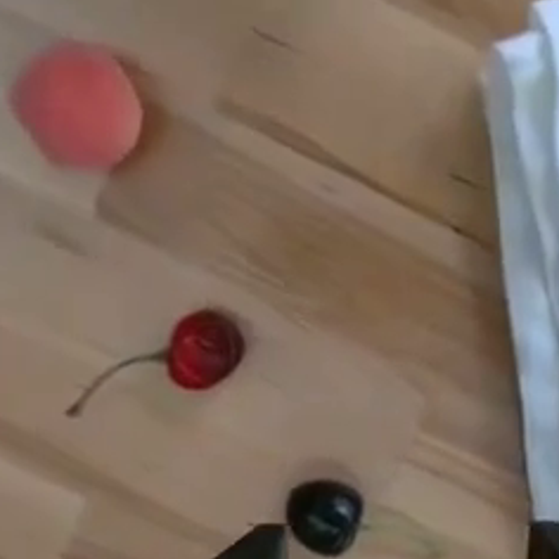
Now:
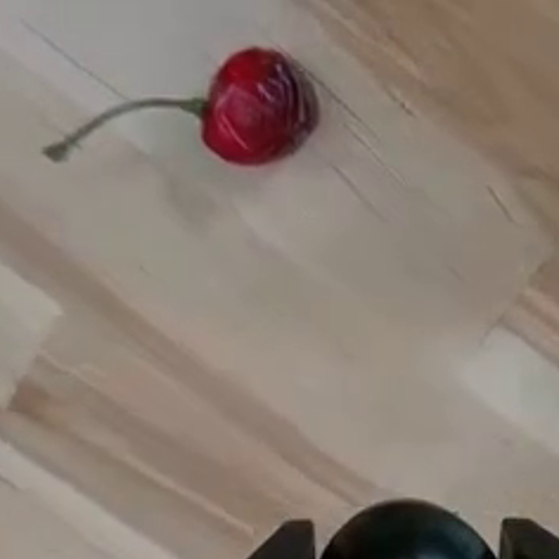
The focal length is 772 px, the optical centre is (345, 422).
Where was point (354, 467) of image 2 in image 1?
out of view
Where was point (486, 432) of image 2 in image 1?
[412, 536]
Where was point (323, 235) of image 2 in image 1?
[266, 421]
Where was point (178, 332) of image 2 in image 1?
[176, 504]
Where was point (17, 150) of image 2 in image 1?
[41, 399]
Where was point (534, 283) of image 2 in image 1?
[421, 428]
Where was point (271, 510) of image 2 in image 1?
out of view
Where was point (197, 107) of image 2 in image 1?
[163, 352]
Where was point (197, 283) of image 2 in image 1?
[183, 467]
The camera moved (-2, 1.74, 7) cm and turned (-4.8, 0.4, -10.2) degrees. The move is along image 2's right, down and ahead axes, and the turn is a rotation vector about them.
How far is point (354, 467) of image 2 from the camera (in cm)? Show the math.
In image 1: out of view, so can't triangulate
Depth ~ 20.1 cm
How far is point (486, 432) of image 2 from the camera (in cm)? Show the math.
In image 1: (412, 536)
Lens distortion: small
With the camera's turn undone = (412, 536) rotated by (4.8, -0.4, 10.2) degrees = (391, 480)
Shift in x = 391 - 486 = -95 px
Pixels from centre = 391 - 345 = 46 px
Depth = (focal length * move right - pixels from centre * move ahead) / shift = (772 * (-2) - 46 * 7) / (-95) = (-1544 - 322) / (-95) = -1866 / (-95) = 19.6 cm
